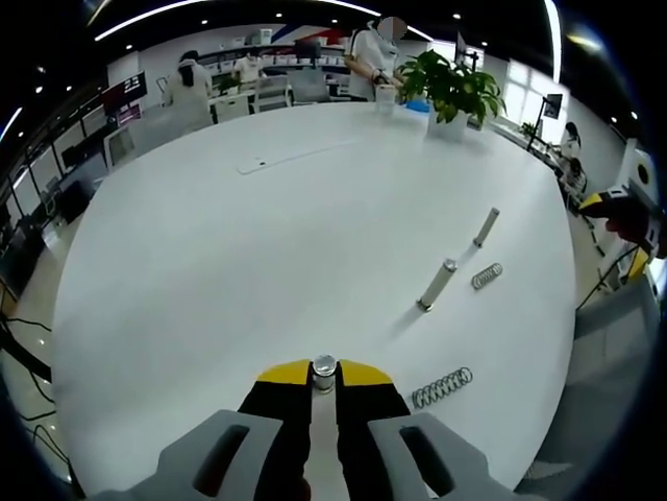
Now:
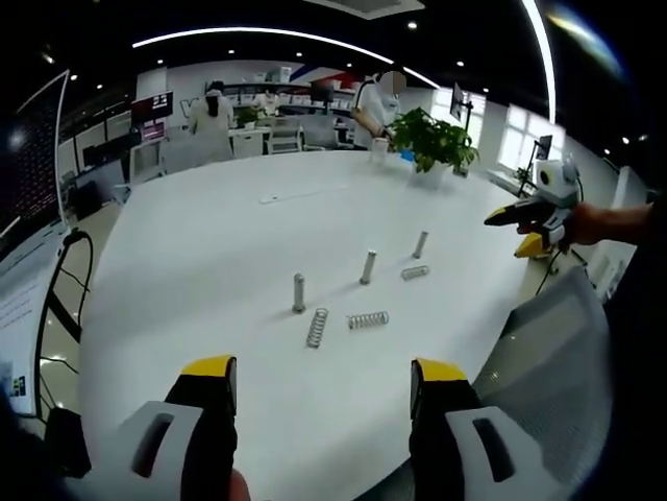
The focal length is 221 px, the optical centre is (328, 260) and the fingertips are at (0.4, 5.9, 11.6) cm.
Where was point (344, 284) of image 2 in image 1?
[398, 316]
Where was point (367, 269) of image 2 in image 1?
[434, 290]
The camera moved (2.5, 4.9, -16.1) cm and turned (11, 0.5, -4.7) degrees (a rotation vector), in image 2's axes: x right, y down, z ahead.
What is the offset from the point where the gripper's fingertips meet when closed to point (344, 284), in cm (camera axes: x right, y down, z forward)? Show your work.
Match in image 1: (398, 316)
Lens distortion: small
With the camera's turn undone = (398, 316) rotated by (-11, -0.5, 4.7) degrees = (394, 370)
Parallax in y = 370 - 284 = 86 px
Pixels from centre = 370 - 260 = 110 px
Depth = (focal length · move down - pixels from centre · move ahead) / parallax = (221 · 4.9 - 110 · (-16.1)) / 86 = (1082.9 - (-1771)) / 86 = 2853.9 / 86 = 33.2 cm
Right of the camera = (x - centre x) · depth / focal length = (344 - 328) · 33.2 / 221 = 2.4 cm
Down from the camera = (y - centre y) · depth / focal length = (284 - 260) · 33.2 / 221 = 3.6 cm
Offset = (right, down, depth) - fingertips = (2.4, 3.6, 33.2) - (0.4, 5.9, 11.6) = (2.0, -2.3, 21.6) cm
Would closing now pinch that exact spot? no
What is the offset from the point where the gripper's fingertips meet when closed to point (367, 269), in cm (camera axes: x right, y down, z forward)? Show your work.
Match in image 1: (434, 290)
Lens distortion: small
With the camera's turn undone = (434, 290) rotated by (-11, -0.5, 4.7) degrees = (432, 344)
Parallax in y = 344 - 269 = 75 px
Pixels from centre = 344 - 260 = 84 px
Depth = (focal length · move down - pixels from centre · move ahead) / parallax = (221 · 4.9 - 84 · (-16.1)) / 75 = (1082.9 - (-1352.4)) / 75 = 2435.3 / 75 = 32.5 cm
Right of the camera = (x - centre x) · depth / focal length = (367 - 328) · 32.5 / 221 = 5.7 cm
Down from the camera = (y - centre y) · depth / focal length = (269 - 260) · 32.5 / 221 = 1.3 cm
Offset = (right, down, depth) - fingertips = (5.7, 1.3, 32.5) - (0.4, 5.9, 11.6) = (5.3, -4.6, 20.9) cm
Would closing now pinch that exact spot? no
